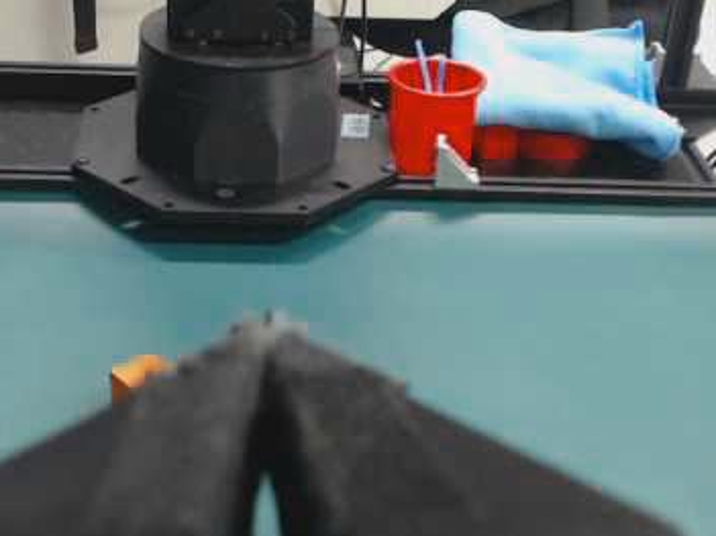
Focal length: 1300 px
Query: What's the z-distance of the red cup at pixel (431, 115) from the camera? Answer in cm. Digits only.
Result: 81.3
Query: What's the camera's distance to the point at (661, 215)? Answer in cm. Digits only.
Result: 83.0
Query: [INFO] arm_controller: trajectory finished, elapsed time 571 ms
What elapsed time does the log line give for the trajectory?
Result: 571 ms
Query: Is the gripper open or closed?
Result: The gripper looks closed, with its fingertips together.
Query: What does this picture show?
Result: A gripper's dark fingers are over a teal work surface with a small orange block on it, and behind are a black robot base, a red cup holding thin blue sticks, and a light blue cloth.
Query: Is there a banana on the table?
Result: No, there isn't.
